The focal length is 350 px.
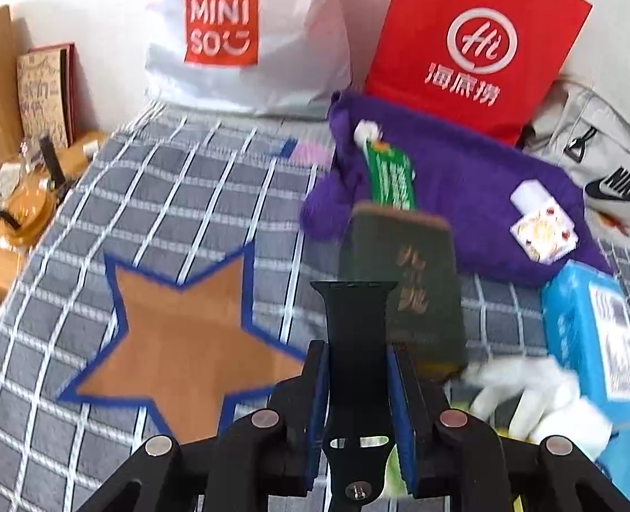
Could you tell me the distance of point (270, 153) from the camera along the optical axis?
0.357 meters

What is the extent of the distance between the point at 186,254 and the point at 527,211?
1.208ft

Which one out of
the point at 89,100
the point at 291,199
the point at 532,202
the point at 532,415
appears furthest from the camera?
the point at 89,100

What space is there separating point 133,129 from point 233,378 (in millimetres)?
296

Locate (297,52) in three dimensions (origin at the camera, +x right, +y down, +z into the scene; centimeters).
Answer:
(-2.2, -20.1, 30.6)

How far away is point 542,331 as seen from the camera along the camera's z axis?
0.283 metres

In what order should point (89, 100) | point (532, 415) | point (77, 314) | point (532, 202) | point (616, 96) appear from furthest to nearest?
1. point (89, 100)
2. point (616, 96)
3. point (532, 202)
4. point (77, 314)
5. point (532, 415)

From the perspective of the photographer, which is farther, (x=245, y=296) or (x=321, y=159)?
(x=321, y=159)

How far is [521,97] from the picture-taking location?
1.175ft

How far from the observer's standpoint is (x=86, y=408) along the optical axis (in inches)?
7.30

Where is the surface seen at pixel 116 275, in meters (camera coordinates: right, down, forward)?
(-0.159, 0.014, 0.246)

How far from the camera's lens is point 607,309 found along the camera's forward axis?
0.237 m

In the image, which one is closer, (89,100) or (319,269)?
(319,269)

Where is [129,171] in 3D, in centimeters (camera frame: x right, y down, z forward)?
(-18.7, -8.4, 30.8)

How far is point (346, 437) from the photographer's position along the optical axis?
0.356 ft

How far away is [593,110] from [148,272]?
571 mm

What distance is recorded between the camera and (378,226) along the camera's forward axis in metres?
0.242

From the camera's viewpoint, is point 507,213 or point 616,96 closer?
point 507,213

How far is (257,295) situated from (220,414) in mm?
93

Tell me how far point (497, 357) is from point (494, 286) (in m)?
0.074

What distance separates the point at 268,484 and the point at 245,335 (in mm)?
182

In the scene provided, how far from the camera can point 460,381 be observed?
0.244m

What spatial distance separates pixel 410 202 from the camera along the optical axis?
33.9 centimetres
